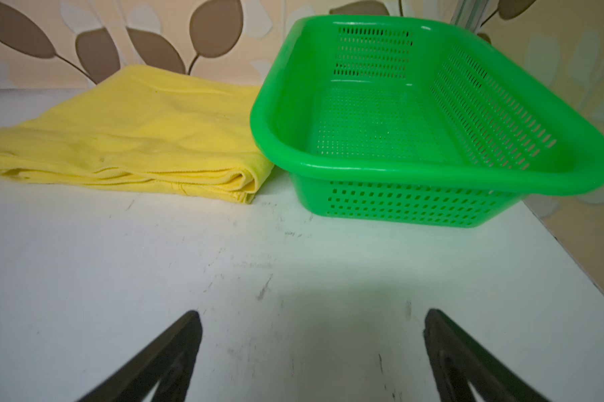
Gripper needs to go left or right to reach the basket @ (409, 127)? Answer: right
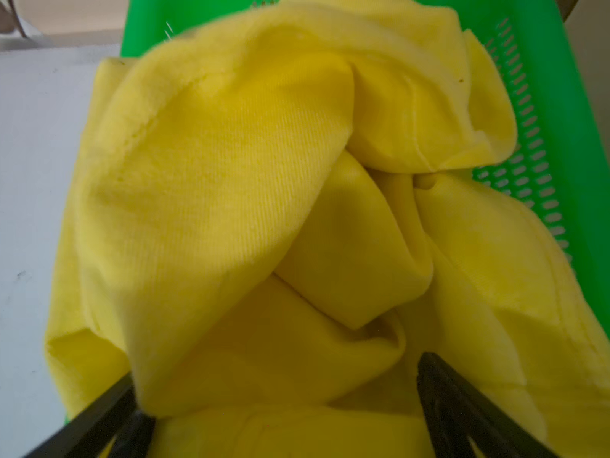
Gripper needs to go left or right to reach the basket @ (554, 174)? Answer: right
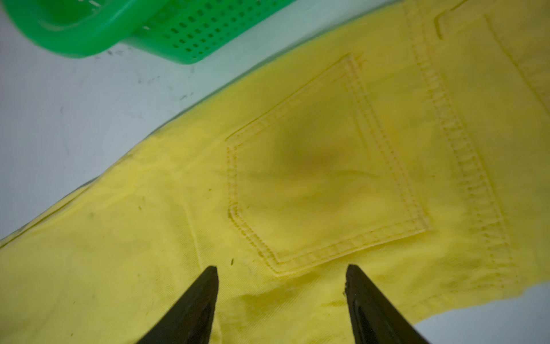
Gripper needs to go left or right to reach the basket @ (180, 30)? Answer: left
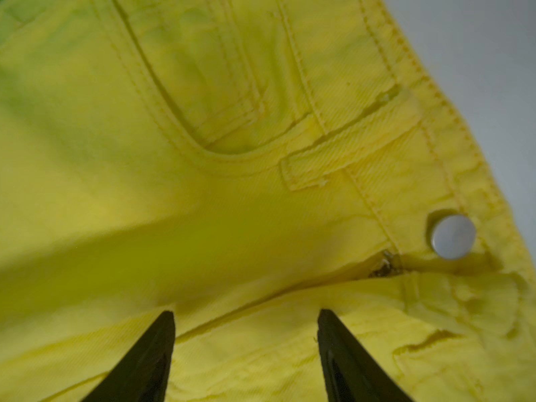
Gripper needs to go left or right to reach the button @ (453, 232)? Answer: right
